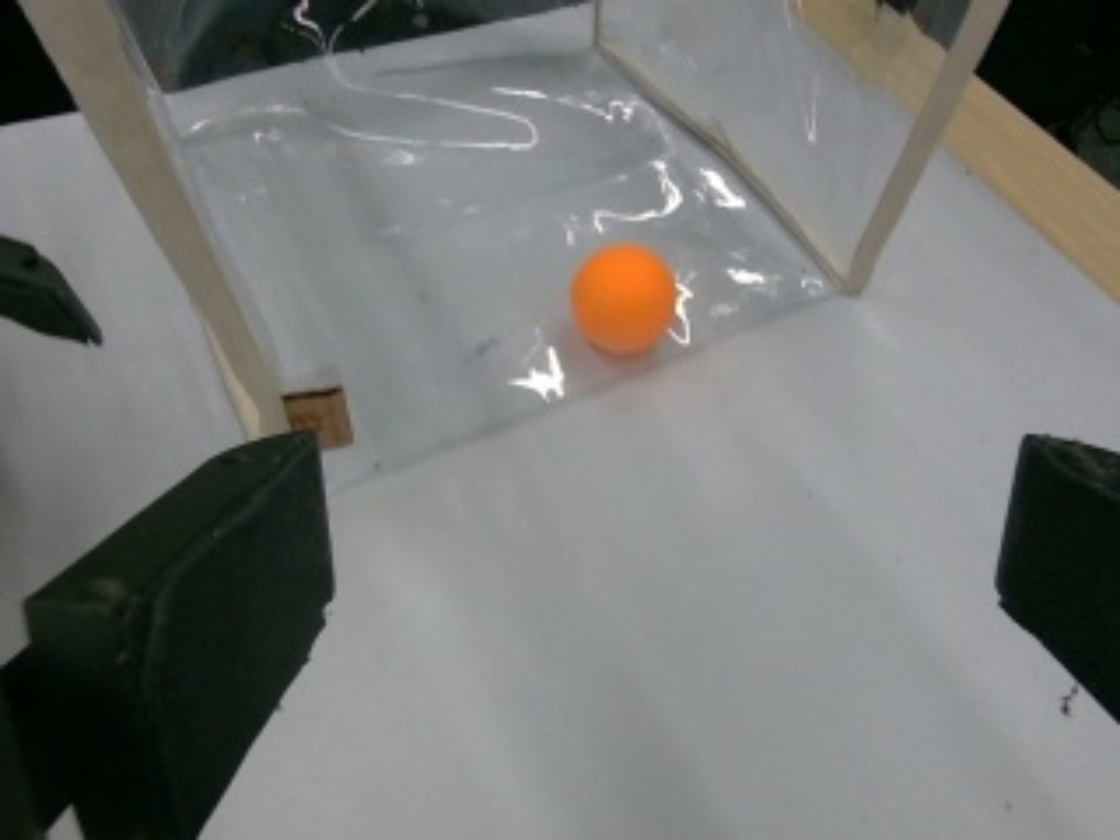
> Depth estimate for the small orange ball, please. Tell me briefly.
The distance from the camera to the small orange ball is 10.9 inches.
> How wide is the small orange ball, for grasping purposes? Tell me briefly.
The true width of the small orange ball is 1.5 inches.
